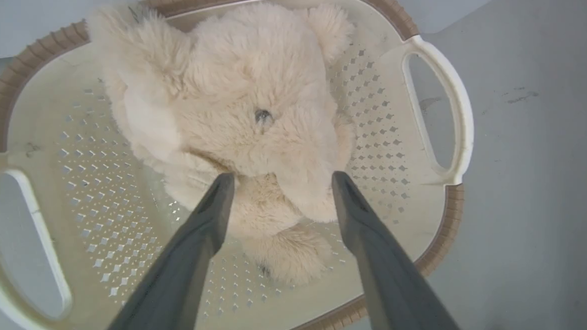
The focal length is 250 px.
Need to know how much deeper the spot at pixel (23,253) is than the spot at pixel (278,29). 4.8 inches
Report the depth value at the plush seen at (242,111). 5.4 inches
From the camera's point of view, is the spot at pixel (279,63) or the spot at pixel (56,206) farther away? The spot at pixel (56,206)
How much distance separates the camera from the spot at pixel (79,78)? 6.0 inches
Depth estimate for the spot at pixel (282,157), please. 6.1 inches
What is the distance between the spot at pixel (282,157) and the plush seen at (242,111), measured point to point? 1.5 inches
How far from the camera would you say the spot at pixel (54,120) is? 6.1 inches
